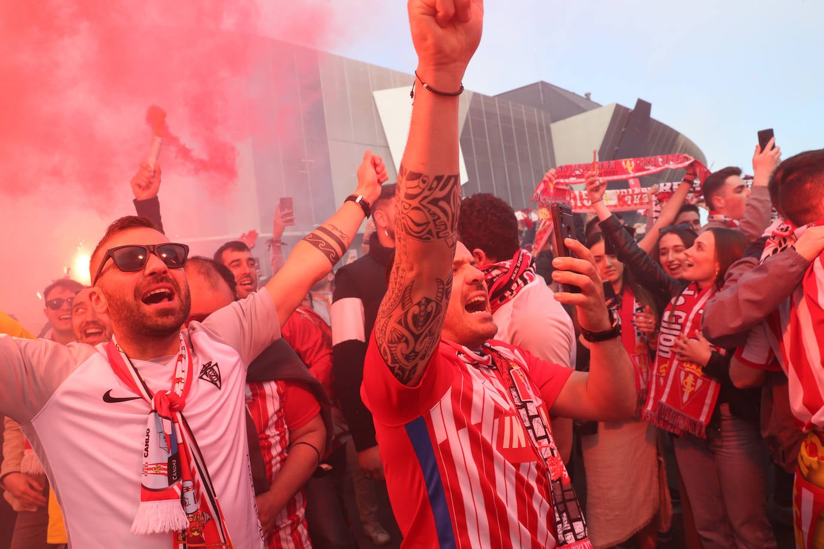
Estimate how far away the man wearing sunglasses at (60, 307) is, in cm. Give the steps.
Edges: (65, 278), (55, 342)
True size ≈ 34.5 cm
Size in pixels = sqrt((65 - 55)^2 + (342 - 278)^2) = 65 px
Focal length ≈ 530 px
Distance = focal length * true size / size in pixels = 530 * 34.5 / 65 = 281.3 cm
